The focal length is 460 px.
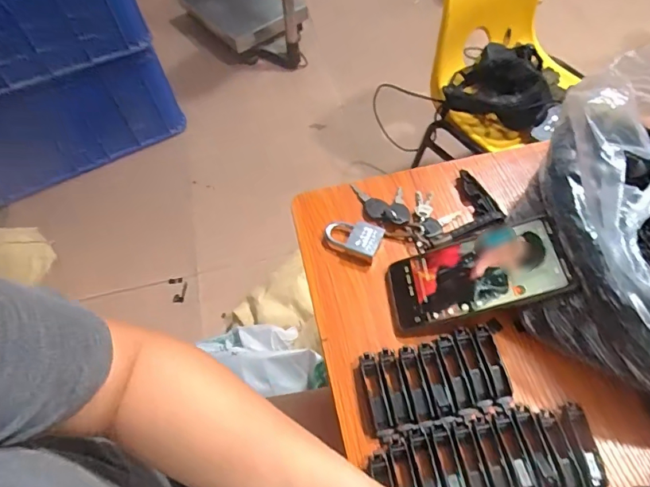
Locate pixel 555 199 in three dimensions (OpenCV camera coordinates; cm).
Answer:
(21.8, -4.2, 41.8)

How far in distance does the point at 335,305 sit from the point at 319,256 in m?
0.057

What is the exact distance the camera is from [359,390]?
16.43 inches

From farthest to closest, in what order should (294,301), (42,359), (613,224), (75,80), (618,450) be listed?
(75,80)
(294,301)
(618,450)
(613,224)
(42,359)

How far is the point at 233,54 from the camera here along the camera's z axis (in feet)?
5.515

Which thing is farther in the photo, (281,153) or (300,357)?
(281,153)

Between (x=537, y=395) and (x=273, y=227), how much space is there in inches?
50.58

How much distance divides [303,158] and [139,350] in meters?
1.276

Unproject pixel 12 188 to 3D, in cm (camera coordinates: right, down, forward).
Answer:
(-89.4, -15.8, 137.9)

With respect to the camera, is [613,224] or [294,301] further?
[294,301]

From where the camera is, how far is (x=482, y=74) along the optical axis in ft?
3.278

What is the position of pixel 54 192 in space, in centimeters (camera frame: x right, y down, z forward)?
(-79.6, -15.3, 140.9)

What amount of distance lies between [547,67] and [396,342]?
95.6 cm

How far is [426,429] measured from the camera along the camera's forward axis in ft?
1.282

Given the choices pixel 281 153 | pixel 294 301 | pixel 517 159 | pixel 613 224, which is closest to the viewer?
pixel 613 224

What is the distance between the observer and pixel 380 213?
510 millimetres

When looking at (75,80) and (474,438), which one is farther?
(75,80)

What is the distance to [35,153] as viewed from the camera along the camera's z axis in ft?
4.368

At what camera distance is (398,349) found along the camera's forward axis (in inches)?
16.75

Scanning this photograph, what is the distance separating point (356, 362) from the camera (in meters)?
0.428

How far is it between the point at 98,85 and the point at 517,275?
4.063 ft

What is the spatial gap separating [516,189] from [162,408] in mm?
453

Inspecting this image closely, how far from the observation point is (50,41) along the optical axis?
112.4 cm
